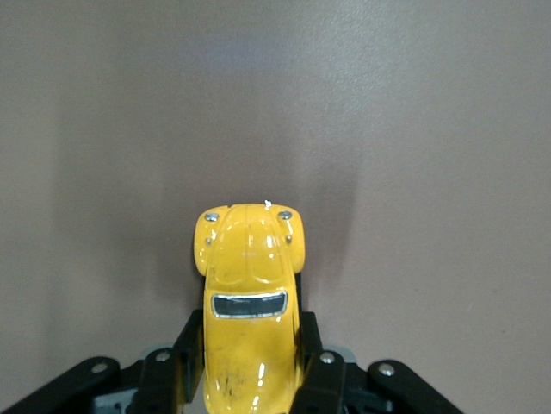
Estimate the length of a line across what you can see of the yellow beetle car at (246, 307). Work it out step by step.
Real size ≈ 3.7 cm
Edge pixels: (204, 307), (299, 307)
Size in pixels = 299 - 204 = 95 px
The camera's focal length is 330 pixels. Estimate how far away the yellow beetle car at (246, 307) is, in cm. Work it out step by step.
Depth = focal length * real size / size in pixels = 330 * 3.7 / 95 = 12.9 cm
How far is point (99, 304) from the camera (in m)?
0.152
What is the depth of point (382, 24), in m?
0.149
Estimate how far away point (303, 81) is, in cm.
14.9
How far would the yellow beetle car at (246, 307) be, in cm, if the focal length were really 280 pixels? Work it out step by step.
Depth = focal length * real size / size in pixels = 280 * 3.7 / 95 = 10.9 cm
